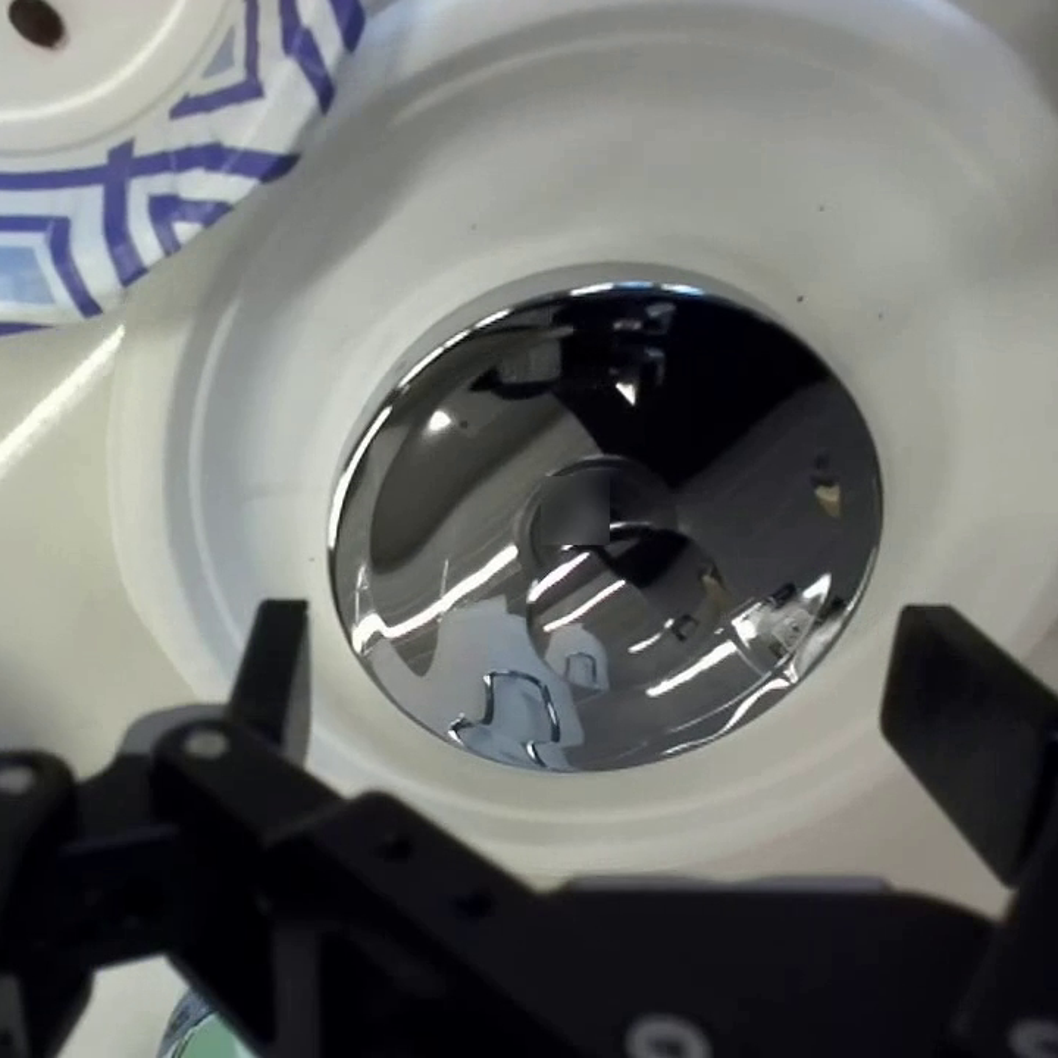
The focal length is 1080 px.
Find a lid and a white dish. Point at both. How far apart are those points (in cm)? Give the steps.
Lid: at (610, 497), depth ≈ 24.5 cm
White dish: at (805, 152), depth ≈ 22.1 cm
Offset across the image ≈ 7.8 cm
Depth offset = 24.5 − 22.1 = 2.4 cm
Total distance = √(offset across the image² + depth offset²) = √(7.8² + 2.4²) = 8.2 cm
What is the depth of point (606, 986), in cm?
7.4
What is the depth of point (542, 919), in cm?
8.2
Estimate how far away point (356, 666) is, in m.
0.274
